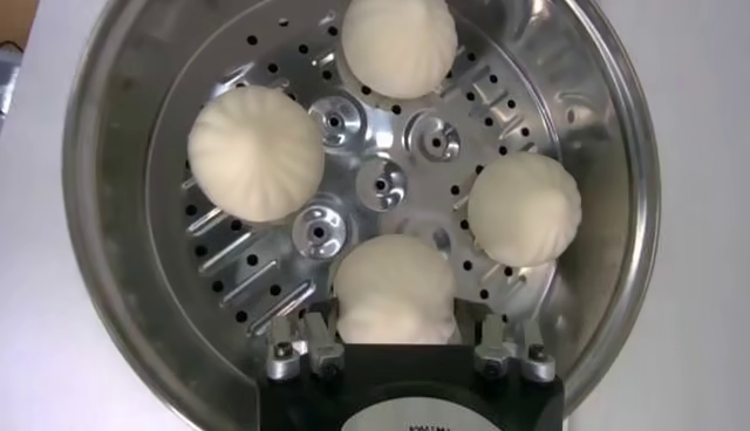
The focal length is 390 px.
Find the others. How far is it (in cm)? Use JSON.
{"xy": [254, 152], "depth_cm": 19.8}
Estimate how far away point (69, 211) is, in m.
0.155
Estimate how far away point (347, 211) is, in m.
0.252
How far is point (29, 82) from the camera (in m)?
0.350
